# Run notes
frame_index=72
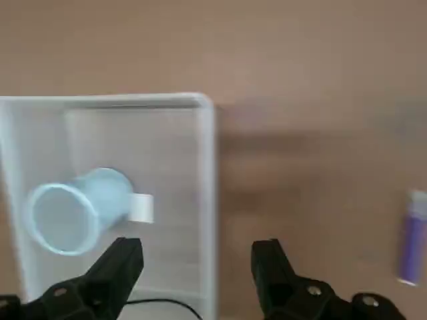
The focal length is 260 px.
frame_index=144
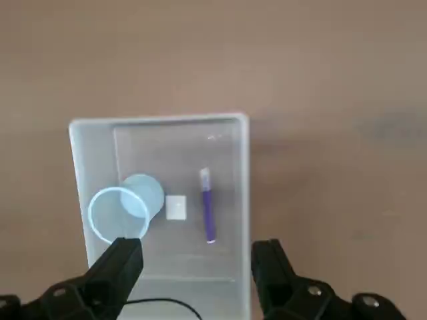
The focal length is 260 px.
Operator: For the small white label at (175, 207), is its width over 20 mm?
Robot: yes
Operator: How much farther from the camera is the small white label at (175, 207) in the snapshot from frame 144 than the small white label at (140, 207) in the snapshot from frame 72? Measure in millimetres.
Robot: 72 mm
